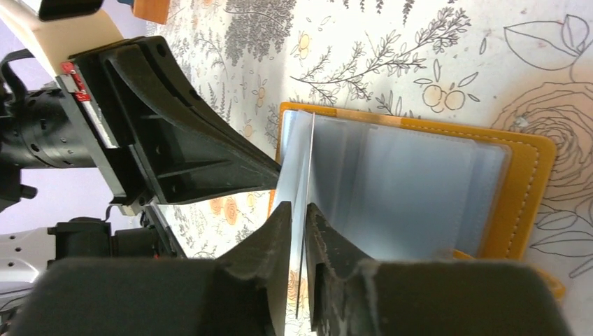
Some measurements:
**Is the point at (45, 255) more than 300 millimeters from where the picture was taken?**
yep

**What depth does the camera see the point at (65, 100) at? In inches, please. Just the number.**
6.3

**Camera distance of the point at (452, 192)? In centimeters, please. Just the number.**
11.6

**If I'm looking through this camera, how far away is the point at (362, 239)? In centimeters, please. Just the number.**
15.5

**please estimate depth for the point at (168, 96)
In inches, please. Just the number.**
7.0

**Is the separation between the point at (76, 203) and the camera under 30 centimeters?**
nope

